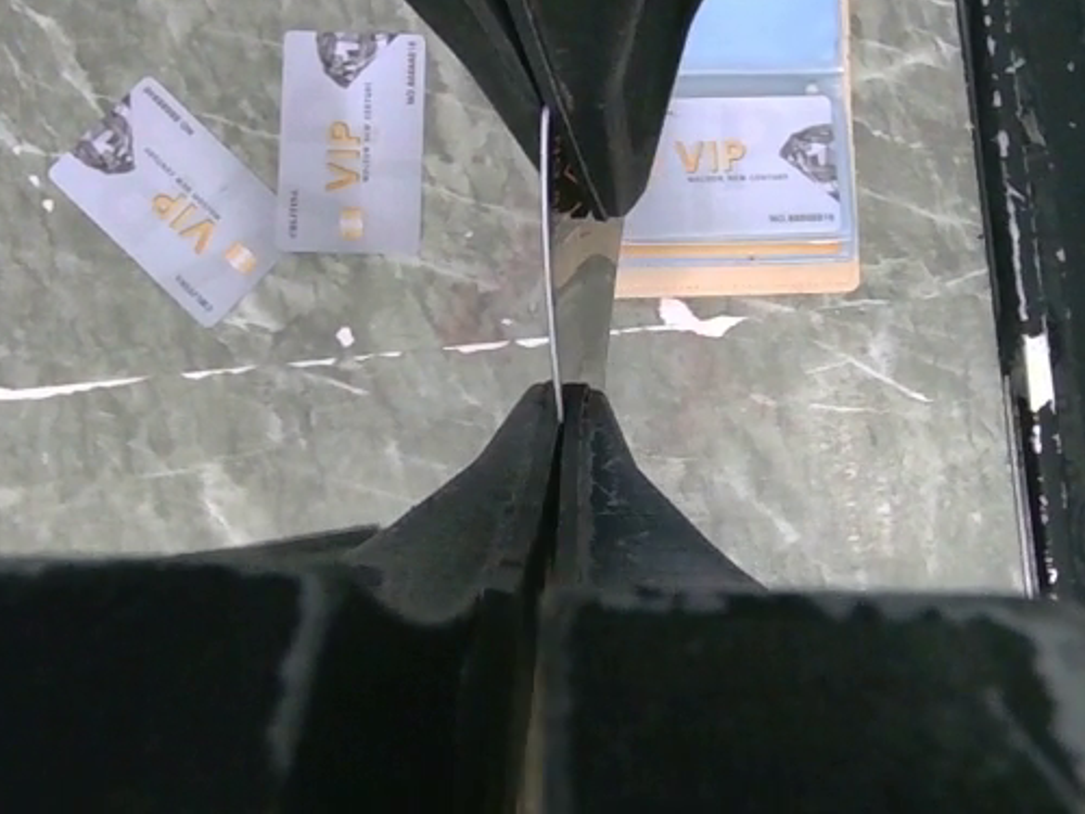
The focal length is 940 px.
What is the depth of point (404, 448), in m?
0.355
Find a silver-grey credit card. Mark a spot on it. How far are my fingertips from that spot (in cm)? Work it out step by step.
Where the fingertips would meet: pixel (571, 409), depth ≈ 14.9 cm
Silver-grey credit card: pixel (161, 185), depth ≈ 35.4 cm
Ahead = object depth - fingertip depth = 35.4 - 14.9 = 20.5 cm
Right of the fingertips ≈ -16.4 cm
Down from the fingertips ≈ -6.0 cm
Distance = √(ahead² + right² + down²) = √(20.5² + (-16.4)² + (-6.0)²) = 26.9 cm
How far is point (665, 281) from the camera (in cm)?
36.3
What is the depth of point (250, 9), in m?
0.361
